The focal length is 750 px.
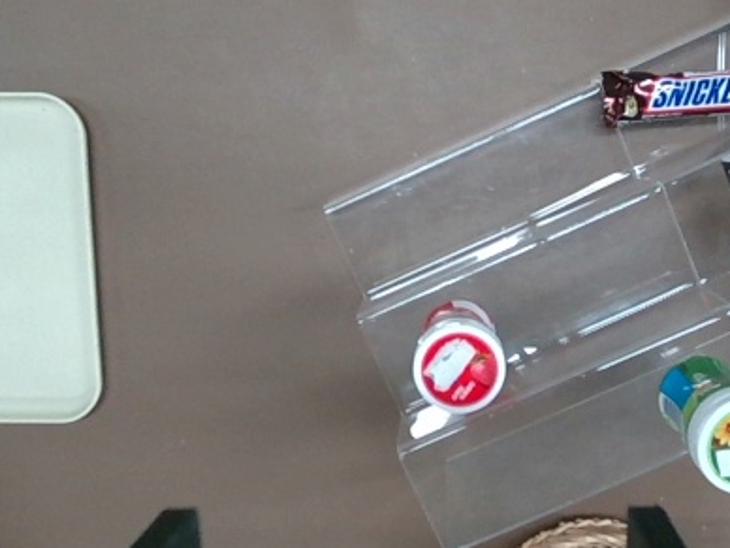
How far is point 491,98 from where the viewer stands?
56.1 cm

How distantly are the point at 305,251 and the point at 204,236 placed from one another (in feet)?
0.263

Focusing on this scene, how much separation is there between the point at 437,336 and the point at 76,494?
0.398 m

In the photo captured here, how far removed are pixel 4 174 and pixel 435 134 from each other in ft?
1.096

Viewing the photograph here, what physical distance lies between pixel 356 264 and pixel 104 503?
0.950ft

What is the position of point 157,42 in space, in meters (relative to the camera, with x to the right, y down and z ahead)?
(-0.155, -0.175, 0.590)

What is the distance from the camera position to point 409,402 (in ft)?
1.739

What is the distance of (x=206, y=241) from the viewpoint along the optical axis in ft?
1.997

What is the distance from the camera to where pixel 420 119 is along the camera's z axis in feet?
1.872

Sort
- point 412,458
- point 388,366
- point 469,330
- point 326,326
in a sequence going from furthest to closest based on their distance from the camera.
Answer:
point 326,326 > point 388,366 > point 412,458 > point 469,330

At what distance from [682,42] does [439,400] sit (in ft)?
1.106

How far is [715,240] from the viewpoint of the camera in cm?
55.1

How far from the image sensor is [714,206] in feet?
1.795

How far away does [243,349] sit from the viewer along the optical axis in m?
0.618

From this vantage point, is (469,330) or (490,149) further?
(490,149)

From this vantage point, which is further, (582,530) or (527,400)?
(582,530)

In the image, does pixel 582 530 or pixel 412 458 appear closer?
pixel 412 458

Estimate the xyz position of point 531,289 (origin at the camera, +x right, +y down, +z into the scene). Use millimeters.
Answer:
(131, 12, 579)

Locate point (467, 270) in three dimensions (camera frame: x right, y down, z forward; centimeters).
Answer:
(7.9, -0.3, 57.1)

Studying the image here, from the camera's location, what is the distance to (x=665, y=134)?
0.542m

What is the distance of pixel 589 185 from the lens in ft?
1.826

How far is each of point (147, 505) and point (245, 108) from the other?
334 mm

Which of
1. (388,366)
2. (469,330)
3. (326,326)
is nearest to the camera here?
(469,330)
